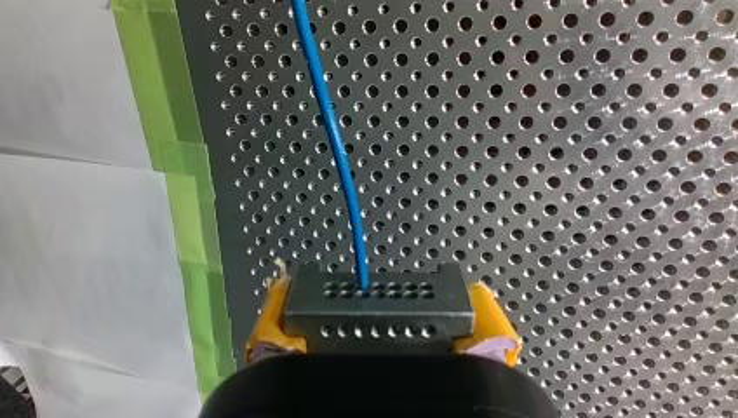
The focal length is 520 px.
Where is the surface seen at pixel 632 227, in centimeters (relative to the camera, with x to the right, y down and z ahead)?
(17.5, 0.2, 35.3)

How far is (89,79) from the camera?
40.1 cm

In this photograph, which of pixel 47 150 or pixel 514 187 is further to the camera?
pixel 47 150

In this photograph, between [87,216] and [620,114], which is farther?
[87,216]

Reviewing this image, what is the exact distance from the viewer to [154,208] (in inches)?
17.38

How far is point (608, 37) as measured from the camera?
30.6 cm

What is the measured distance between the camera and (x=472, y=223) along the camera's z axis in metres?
0.378

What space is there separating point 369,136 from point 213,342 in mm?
258

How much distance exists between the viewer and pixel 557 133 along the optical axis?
336 mm

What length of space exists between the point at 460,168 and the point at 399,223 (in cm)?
6.3

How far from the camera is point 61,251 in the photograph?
19.76 inches

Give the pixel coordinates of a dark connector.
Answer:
(380, 293)

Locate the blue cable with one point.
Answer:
(336, 131)

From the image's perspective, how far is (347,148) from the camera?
380 mm

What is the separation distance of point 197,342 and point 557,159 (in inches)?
14.14

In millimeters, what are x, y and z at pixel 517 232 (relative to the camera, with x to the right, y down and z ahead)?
(105, 6, 376)

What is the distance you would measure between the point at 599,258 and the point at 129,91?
0.364m

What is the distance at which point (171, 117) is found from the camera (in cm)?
39.7

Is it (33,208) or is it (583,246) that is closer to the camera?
(583,246)
